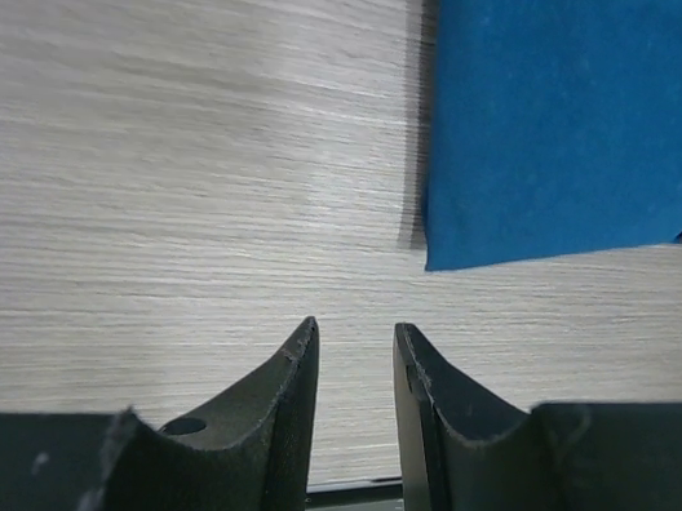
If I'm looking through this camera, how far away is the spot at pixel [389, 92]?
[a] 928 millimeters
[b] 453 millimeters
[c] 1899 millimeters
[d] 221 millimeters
d
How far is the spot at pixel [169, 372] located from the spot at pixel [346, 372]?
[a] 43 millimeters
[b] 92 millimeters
b
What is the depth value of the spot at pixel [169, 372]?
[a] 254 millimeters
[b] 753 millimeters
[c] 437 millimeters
a
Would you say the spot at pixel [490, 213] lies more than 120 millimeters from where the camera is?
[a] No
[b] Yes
b
